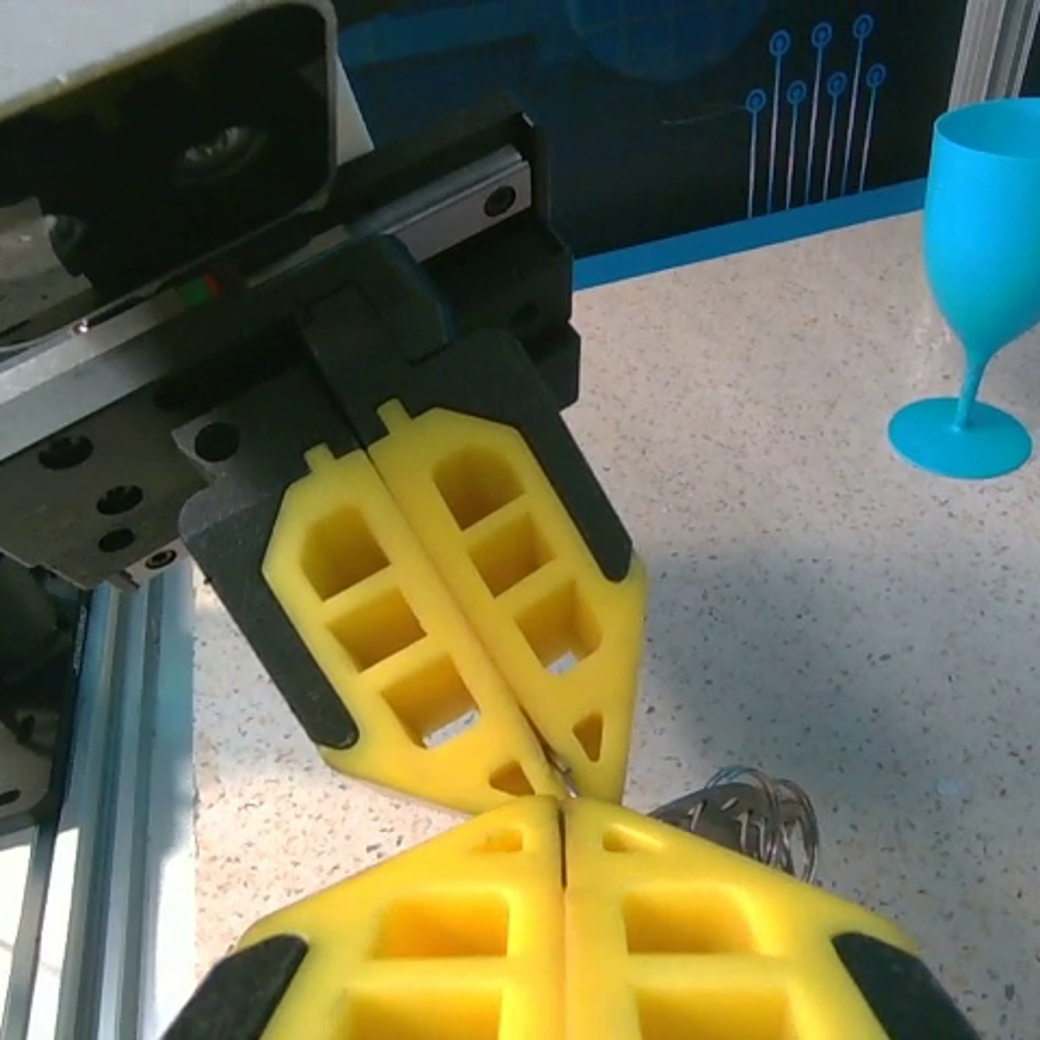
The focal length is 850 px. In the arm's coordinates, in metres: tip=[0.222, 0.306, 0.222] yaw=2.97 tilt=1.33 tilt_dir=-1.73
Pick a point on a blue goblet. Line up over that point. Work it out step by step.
Blue goblet: at (1030, 172)
Where the gripper would land: below the image
Gap right in the image ≈ 0.189 m
Gap up in the image ≈ 0.303 m
Image right, in the arm's axes = (cos(yaw), sin(yaw)) = (cos(2.97), sin(2.97)) = (-0.985, 0.171)
Image up, in the arm's axes = (-sin(yaw), cos(yaw)) = (-0.171, -0.985)
Move = gap right × image right + gap up × image up = 0.189 × (-0.985, 0.171) + 0.303 × (-0.171, -0.985) = (-0.238, -0.266) m
New position = tip + move = (0.222, 0.306) + (-0.238, -0.266) = (-0.016, 0.040) m
Distance to move = √((-0.238)² + (-0.266)²) = 0.357 m
Lined up before the move (within 0.02 m)? 0.357 ≥ 0.02, so no
